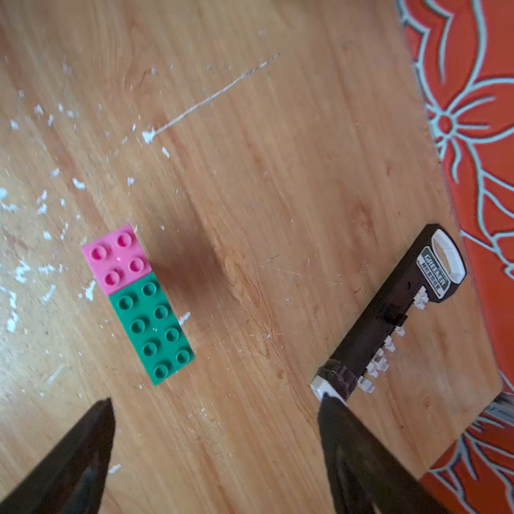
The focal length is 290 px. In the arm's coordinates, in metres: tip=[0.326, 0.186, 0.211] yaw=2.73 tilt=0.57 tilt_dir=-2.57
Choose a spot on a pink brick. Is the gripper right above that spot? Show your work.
Pink brick: pixel (116, 255)
Where the gripper would land: (169, 334)
Gap right in the image: about -0.033 m
Gap up in the image: about 0.047 m
Image right, in the arm's axes = (cos(yaw), sin(yaw)) = (cos(2.73), sin(2.73)) = (-0.916, 0.400)
Image up, in the arm's axes = (-sin(yaw), cos(yaw)) = (-0.400, -0.916)
Move = gap right * image right + gap up * image up = -0.033 * (-0.916, 0.400) + 0.047 * (-0.400, -0.916) = (0.011, -0.056) m
Target = tip + move = (0.326, 0.186) + (0.011, -0.056) = (0.337, 0.130) m
Length of the move = sqrt(0.011^2 + (-0.056)^2) = 0.057 m
Lined up (within 0.02 m)? 0.057 >= 0.02, so no
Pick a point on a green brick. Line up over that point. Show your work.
Green brick: pixel (141, 306)
Where the gripper would land: (169, 334)
Gap right in the image: about -0.017 m
Gap up in the image: about 0.017 m
Image right, in the arm's axes = (cos(yaw), sin(yaw)) = (cos(2.73), sin(2.73)) = (-0.916, 0.400)
Image up, in the arm's axes = (-sin(yaw), cos(yaw)) = (-0.400, -0.916)
Move = gap right * image right + gap up * image up = -0.017 * (-0.916, 0.400) + 0.017 * (-0.400, -0.916) = (0.009, -0.022) m
Target = tip + move = (0.326, 0.186) + (0.009, -0.022) = (0.335, 0.164) m
Length of the move = sqrt(0.009^2 + (-0.022)^2) = 0.024 m
Lined up before moving (within 0.02 m)? 0.024 >= 0.02, so no
